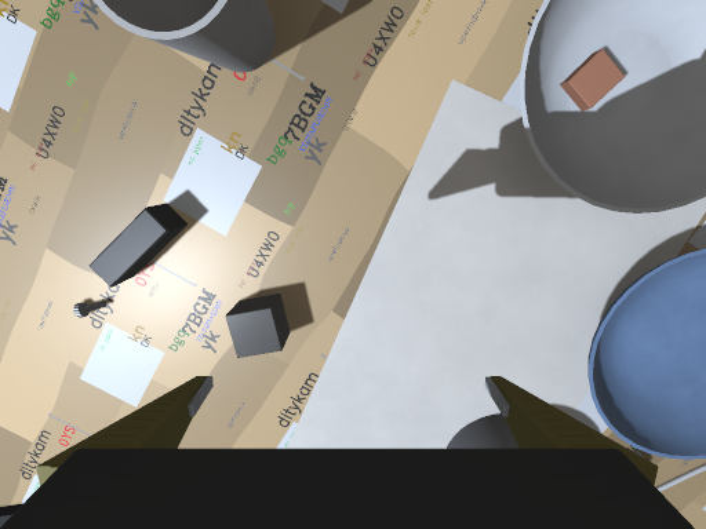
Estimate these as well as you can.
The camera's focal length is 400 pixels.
Query: what is distance of the block at (258, 325) to the camera
Result: 28.7 cm
Query: How far is the spot at pixel (382, 110) from me, looking through this camera?
Result: 28.1 cm
Query: how far away is the bowl at (636, 117) from the camera in this shot
Result: 27.3 cm
Query: Identify the one closer to the camera: the bolt at (86, 307) or the cup at (213, 39).
Result: The cup
Query: Please compute the straight-line distance between the spot at pixel (382, 110) and the cup at (213, 39).
Result: 12.9 cm
